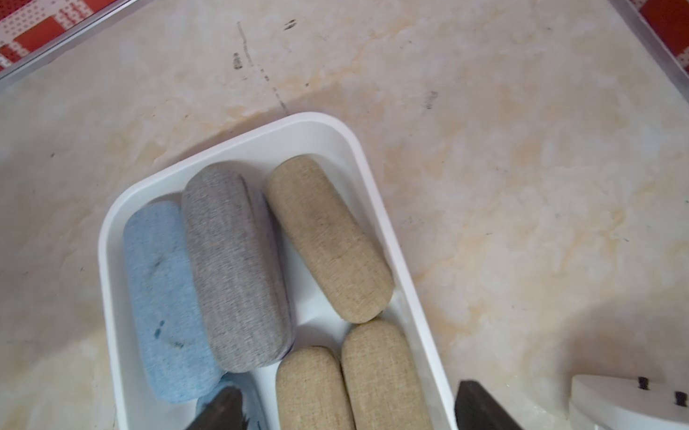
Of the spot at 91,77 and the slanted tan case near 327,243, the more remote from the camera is the spot at 91,77.
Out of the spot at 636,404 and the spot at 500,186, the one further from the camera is the spot at 500,186.
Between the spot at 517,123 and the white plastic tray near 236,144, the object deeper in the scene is the spot at 517,123.
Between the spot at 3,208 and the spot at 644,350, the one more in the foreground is the spot at 644,350.
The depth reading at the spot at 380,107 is 36 centimetres.
